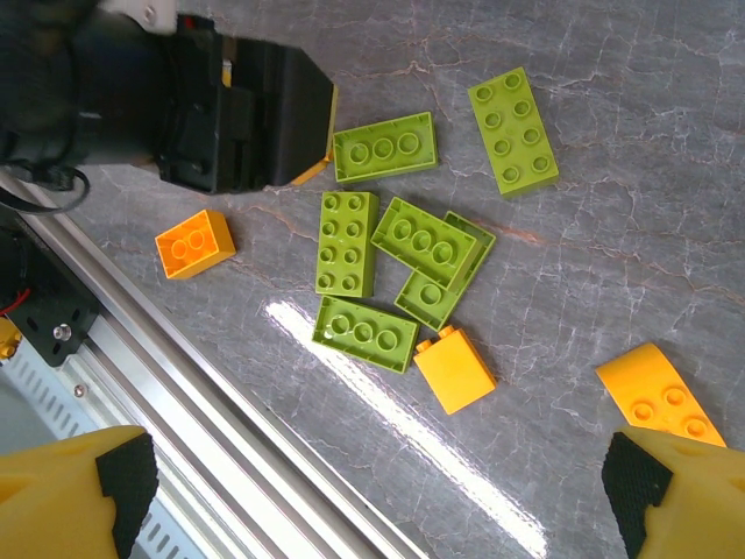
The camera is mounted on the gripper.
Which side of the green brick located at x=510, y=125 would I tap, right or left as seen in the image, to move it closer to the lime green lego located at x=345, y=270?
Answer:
right
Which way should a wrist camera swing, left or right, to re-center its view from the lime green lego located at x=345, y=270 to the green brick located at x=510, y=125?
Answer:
right
